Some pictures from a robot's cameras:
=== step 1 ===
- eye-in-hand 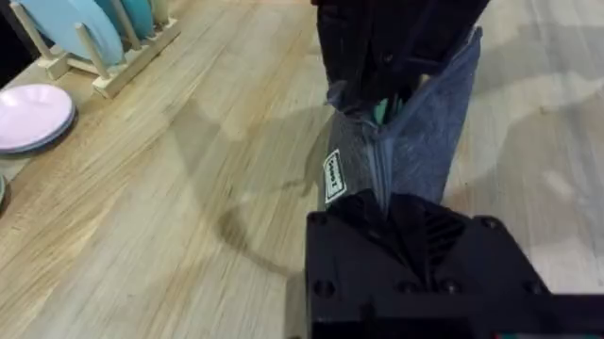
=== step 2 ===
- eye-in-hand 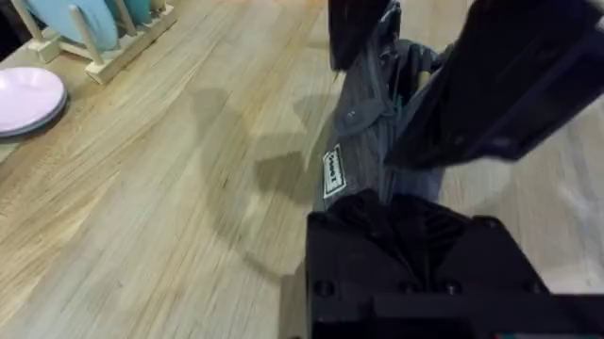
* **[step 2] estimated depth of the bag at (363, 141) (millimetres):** 205
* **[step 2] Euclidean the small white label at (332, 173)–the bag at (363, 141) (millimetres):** 34
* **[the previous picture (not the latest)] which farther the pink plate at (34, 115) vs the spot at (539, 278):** pink plate at (34, 115)
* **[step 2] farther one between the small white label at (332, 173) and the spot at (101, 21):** spot at (101, 21)
